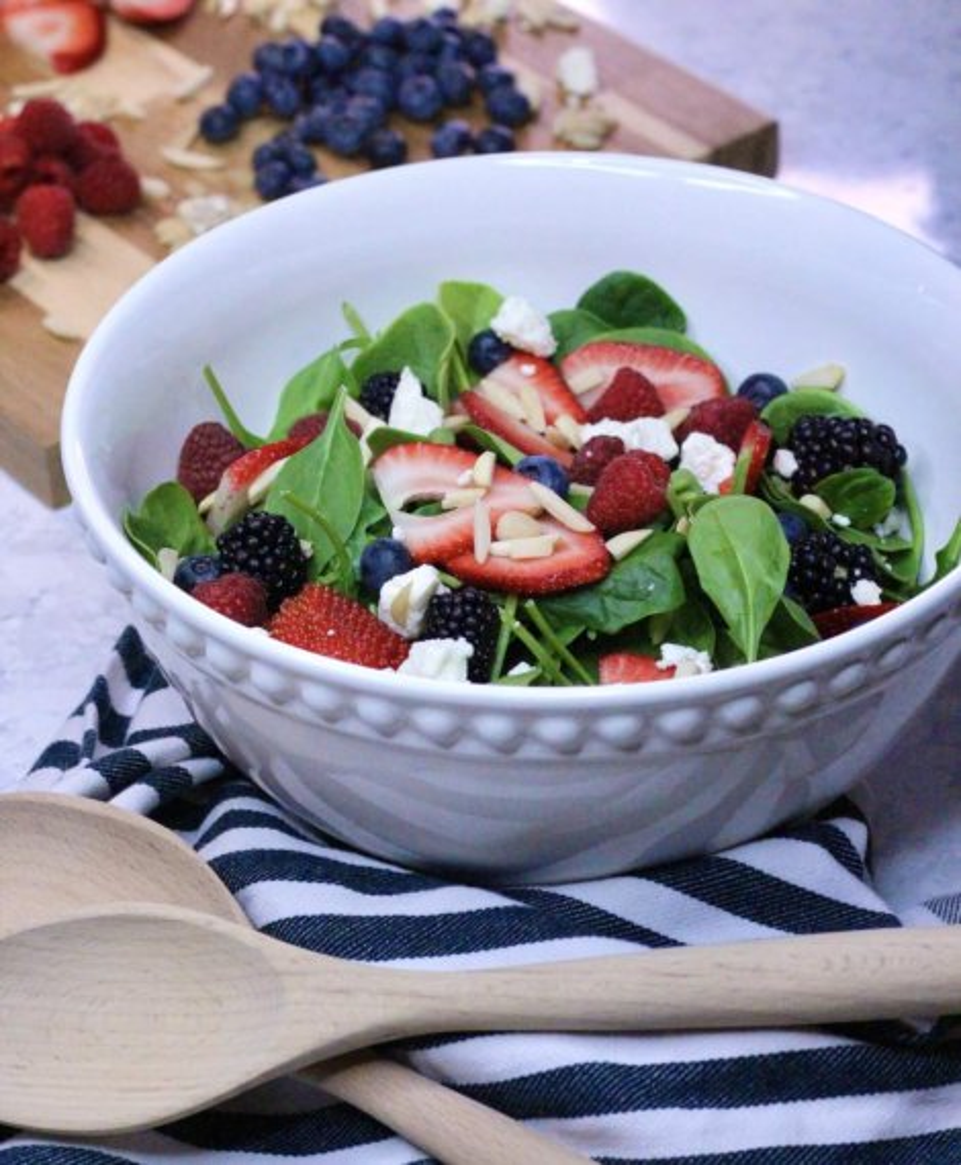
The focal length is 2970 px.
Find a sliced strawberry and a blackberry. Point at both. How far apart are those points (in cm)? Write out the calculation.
Sliced strawberry: at (438, 483), depth ≈ 69.0 cm
Blackberry: at (843, 448), depth ≈ 69.5 cm
Difference in the image plane ≈ 9.5 cm
Depth difference = 69.5 - 69.0 = 0.5 cm
Distance = √(difference in the image plane² + depth difference²) = √(9.5² + 0.5²) = 9.5 cm
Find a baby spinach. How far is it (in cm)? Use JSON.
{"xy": [322, 487], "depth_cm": 68.7}
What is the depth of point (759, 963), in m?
0.604
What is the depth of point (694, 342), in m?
0.751
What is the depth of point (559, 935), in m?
0.637
